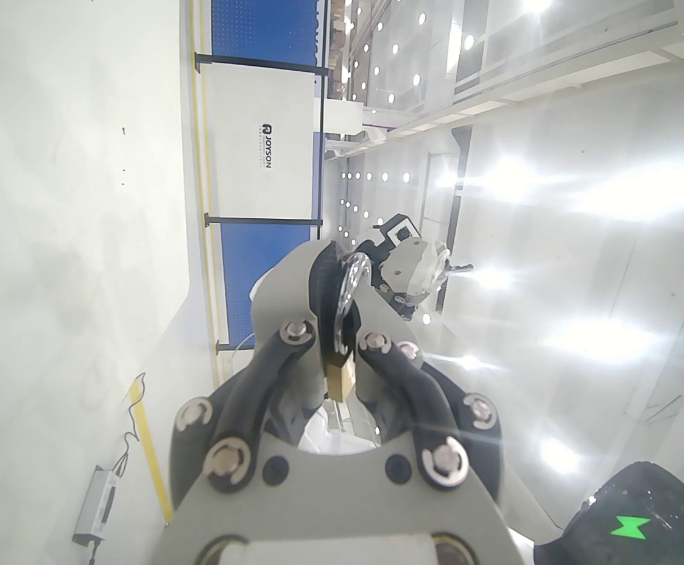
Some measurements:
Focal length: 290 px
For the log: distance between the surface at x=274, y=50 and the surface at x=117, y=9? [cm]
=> 287.2 cm
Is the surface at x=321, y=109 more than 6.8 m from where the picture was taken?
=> no
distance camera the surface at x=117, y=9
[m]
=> 0.283 m
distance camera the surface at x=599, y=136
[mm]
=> 3100 mm
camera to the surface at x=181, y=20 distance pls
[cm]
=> 211.8 cm
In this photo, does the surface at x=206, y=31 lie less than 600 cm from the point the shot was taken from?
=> yes
